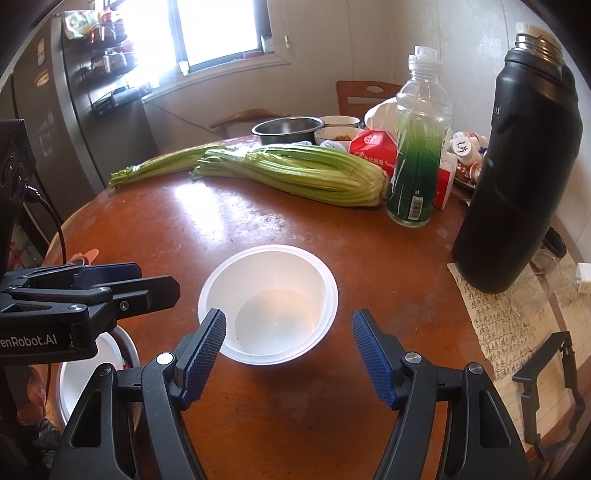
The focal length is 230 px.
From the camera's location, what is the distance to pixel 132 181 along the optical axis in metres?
0.525

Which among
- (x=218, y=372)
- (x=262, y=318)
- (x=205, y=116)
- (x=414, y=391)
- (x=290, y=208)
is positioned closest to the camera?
(x=414, y=391)

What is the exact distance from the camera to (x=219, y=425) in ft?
0.469

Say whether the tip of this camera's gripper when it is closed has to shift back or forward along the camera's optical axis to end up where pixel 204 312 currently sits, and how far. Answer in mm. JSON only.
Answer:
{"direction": "forward", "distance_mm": 34}

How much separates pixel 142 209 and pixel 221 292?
1.184 feet

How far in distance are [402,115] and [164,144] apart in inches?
59.29

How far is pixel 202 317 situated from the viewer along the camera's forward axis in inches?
6.28

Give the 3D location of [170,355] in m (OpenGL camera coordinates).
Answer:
(-0.047, -0.040, -0.073)

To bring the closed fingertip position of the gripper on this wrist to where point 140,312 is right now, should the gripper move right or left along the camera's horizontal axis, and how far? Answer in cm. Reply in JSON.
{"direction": "left", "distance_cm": 7.8}

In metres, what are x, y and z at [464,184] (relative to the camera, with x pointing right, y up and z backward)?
(0.318, 0.126, -0.317)

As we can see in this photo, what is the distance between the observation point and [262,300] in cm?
22.1

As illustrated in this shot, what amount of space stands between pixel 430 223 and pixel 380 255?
11.0cm

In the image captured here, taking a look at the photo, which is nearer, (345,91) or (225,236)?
(225,236)

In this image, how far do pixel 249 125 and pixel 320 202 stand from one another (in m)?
1.126

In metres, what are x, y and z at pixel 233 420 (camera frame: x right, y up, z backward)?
(-0.048, -0.138, -0.147)

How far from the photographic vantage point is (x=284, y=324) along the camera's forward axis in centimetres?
20.5

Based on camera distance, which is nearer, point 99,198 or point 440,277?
point 440,277

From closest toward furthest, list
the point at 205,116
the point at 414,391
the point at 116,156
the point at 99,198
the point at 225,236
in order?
the point at 414,391, the point at 225,236, the point at 99,198, the point at 116,156, the point at 205,116

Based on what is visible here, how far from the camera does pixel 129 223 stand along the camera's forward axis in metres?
0.376

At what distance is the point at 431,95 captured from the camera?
16.0cm

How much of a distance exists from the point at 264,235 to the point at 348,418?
9.26 inches

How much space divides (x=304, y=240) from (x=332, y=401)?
191 mm

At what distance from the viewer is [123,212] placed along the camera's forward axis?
16.43 inches

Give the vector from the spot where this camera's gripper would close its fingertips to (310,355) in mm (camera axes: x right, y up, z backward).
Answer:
(15, -53, -56)

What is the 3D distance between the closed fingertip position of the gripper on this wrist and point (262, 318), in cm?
8.9

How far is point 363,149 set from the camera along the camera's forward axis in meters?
0.331

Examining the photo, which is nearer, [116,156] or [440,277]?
[440,277]
